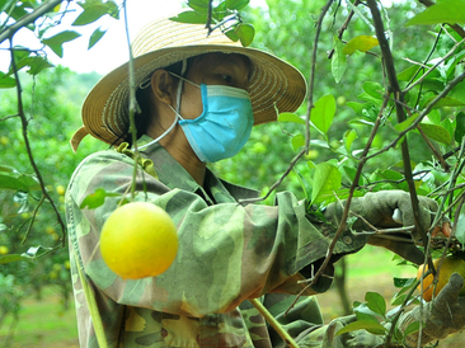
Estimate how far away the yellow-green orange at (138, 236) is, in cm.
71.7
